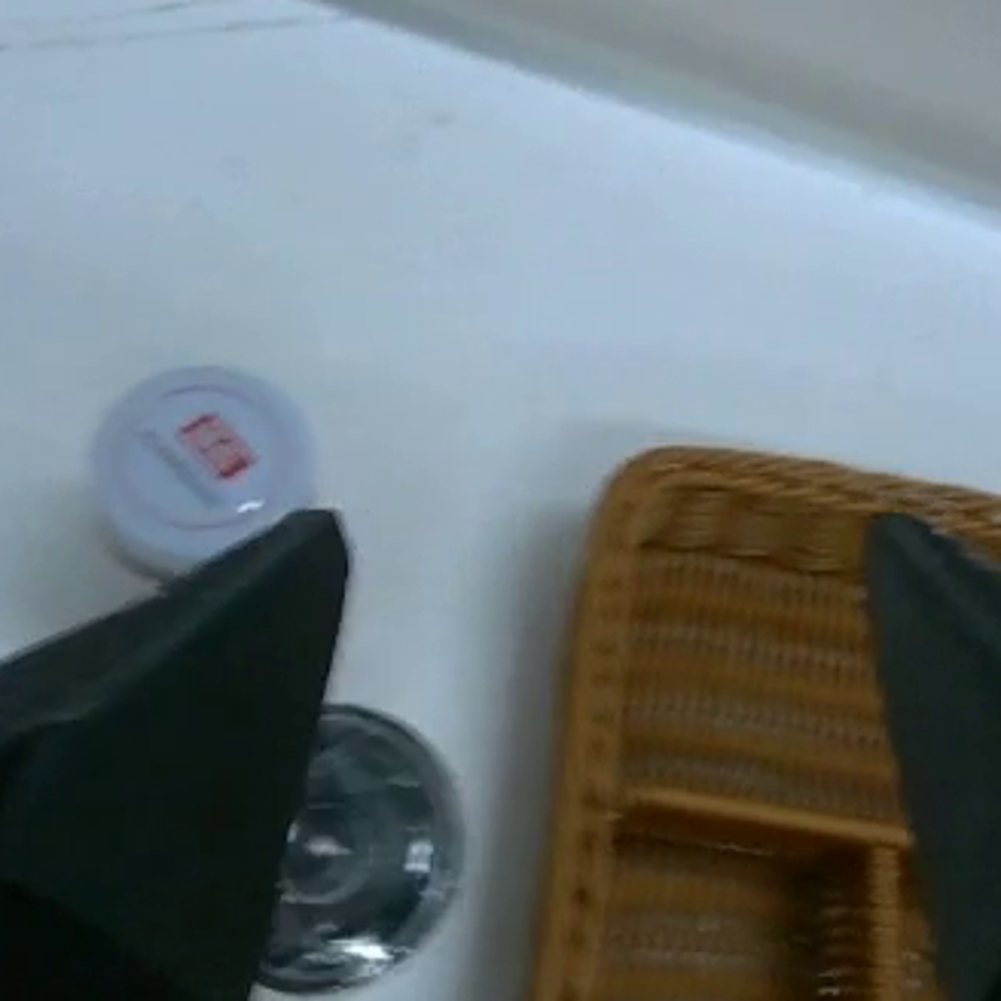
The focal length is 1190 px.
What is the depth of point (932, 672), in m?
0.116
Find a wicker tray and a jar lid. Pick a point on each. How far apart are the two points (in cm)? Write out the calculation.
Wicker tray: at (733, 972), depth: about 39.3 cm
Jar lid: at (205, 453), depth: about 33.8 cm
Offset in the image plane: about 23.3 cm
Depth offset = 39.3 - 33.8 = 5.5 cm
Distance = sqrt(offset in the image plane^2 + depth offset^2) = sqrt(23.3^2 + 5.5^2) = 23.9 cm
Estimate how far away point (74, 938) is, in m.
0.083
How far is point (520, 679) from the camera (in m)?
0.430
